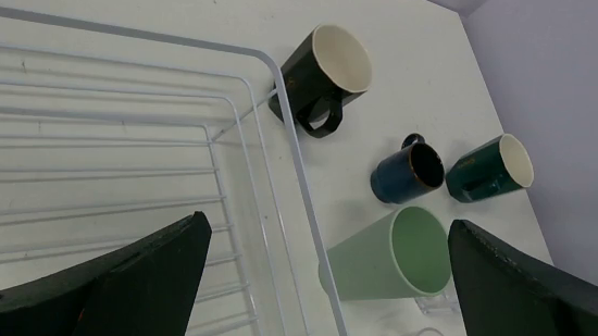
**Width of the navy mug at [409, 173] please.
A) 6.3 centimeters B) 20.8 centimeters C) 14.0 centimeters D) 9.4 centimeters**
A

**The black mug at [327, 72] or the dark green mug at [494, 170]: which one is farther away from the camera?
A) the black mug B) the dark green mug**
B

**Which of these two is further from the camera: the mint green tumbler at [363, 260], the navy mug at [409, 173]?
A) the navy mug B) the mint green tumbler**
A

